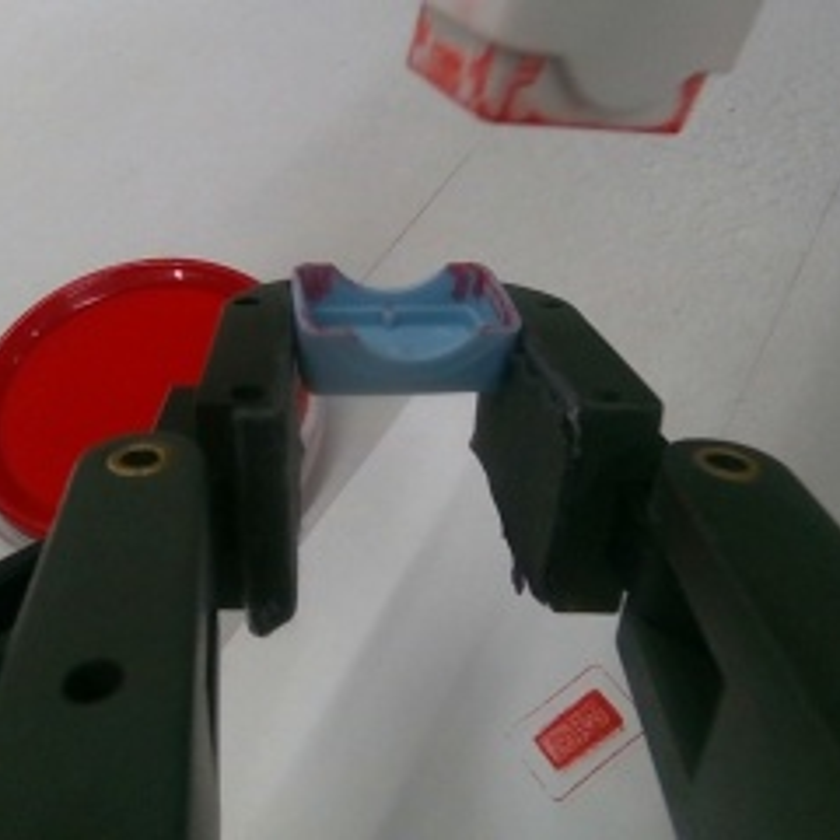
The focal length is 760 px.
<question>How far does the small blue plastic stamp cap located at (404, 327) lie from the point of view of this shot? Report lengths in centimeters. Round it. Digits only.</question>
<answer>8</answer>
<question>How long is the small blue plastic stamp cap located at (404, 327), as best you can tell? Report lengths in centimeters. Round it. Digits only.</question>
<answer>2</answer>
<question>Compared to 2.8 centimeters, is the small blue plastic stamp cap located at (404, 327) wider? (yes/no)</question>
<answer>No</answer>
